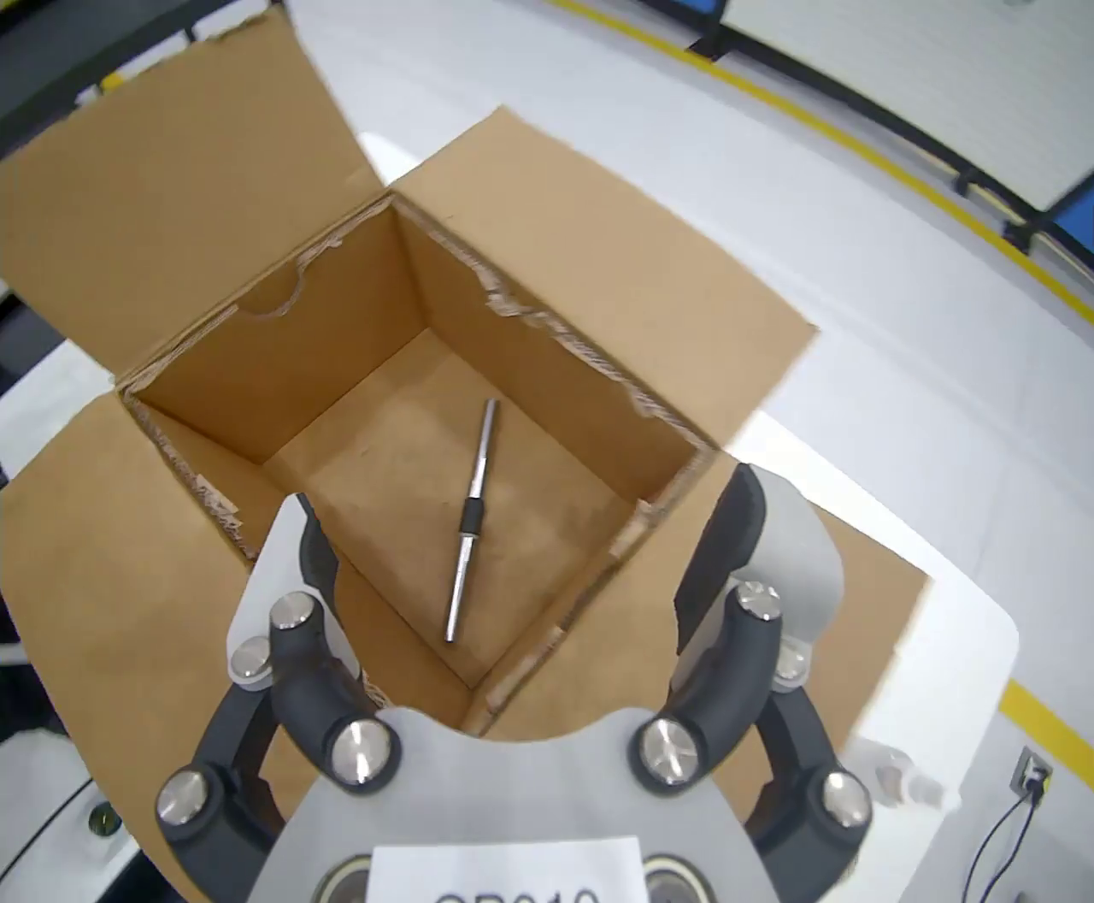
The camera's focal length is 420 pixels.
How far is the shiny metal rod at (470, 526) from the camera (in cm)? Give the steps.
Physical size ≈ 21.4 cm
Endpoints: (446, 640), (497, 401)
Size in pixels = √((497 − 446)² + (640 − 401)²) = 244 px
Distance = focal length × physical size / size in pixels = 420 × 21.4 / 244 = 36.8 cm
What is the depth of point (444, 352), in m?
0.43
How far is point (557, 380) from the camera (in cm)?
32.5
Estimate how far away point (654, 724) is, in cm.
5.9
